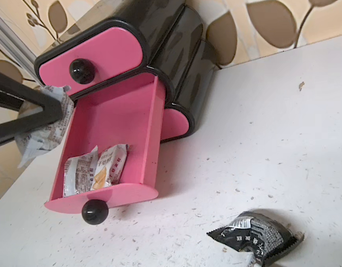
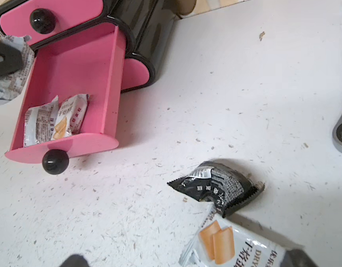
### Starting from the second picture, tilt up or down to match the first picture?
up

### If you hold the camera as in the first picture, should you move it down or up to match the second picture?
down

